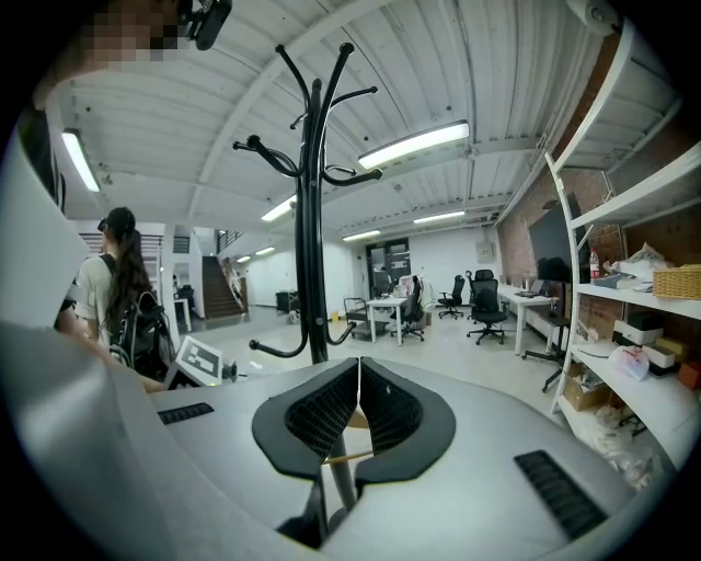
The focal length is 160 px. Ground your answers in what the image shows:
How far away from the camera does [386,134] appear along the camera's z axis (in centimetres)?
162.3

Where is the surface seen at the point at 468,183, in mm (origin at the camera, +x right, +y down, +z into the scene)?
(2125, -1807, 2537)

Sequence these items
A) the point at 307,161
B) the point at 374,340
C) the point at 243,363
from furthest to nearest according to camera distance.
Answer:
the point at 374,340, the point at 243,363, the point at 307,161

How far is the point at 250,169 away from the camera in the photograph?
1917 millimetres

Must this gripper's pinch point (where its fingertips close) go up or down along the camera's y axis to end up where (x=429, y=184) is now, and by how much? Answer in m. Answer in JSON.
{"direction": "up", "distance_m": 1.885}

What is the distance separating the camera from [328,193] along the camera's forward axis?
2964mm

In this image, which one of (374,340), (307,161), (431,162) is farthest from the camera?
(374,340)

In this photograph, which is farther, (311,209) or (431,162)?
(431,162)

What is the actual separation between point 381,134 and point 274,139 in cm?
129.6

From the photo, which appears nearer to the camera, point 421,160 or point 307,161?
point 307,161

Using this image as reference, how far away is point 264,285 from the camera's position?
5.380m

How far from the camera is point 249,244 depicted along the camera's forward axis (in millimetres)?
4666

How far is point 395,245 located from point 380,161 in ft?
11.753

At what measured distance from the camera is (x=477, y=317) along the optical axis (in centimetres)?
231.7

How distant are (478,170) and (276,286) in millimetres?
6058

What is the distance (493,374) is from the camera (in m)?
1.419

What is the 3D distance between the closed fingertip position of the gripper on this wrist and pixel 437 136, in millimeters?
1977

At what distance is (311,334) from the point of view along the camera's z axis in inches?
10.75

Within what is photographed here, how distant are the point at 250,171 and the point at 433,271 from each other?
517.9 centimetres

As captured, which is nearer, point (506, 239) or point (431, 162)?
point (431, 162)

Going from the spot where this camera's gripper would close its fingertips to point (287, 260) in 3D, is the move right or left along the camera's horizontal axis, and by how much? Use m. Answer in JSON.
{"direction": "left", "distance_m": 2.179}

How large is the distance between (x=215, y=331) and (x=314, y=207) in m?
5.517

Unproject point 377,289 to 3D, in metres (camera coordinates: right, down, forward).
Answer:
(0.413, 0.227, 3.242)

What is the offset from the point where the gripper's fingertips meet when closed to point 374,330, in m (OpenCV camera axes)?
(0.328, 0.899, 2.828)

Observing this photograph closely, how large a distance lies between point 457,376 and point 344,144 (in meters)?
3.161

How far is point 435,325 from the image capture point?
3556 millimetres

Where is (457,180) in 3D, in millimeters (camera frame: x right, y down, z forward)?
(1918, -1871, 2590)
